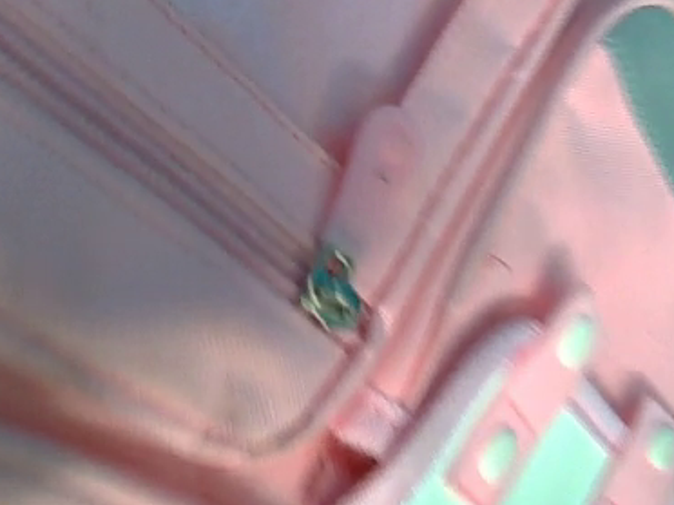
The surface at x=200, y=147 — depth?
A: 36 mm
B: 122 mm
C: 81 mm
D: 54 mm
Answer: B
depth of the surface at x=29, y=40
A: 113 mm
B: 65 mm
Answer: A
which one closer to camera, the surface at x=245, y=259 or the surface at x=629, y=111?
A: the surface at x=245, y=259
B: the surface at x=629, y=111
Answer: A
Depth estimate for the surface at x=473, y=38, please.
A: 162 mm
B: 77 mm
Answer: A
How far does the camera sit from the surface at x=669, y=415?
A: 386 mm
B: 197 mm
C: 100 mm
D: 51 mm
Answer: B
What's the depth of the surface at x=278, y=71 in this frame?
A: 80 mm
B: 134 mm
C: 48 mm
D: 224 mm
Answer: B
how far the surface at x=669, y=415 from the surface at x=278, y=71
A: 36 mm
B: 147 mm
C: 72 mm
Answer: B
